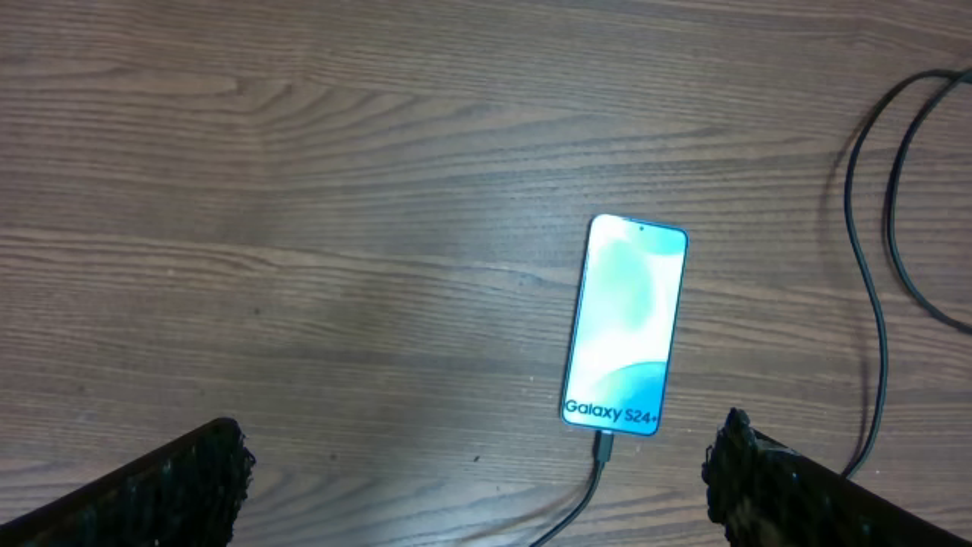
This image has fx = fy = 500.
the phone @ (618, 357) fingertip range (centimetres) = 29.2
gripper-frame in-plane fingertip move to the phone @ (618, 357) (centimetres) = right 9.8 / down 14.6
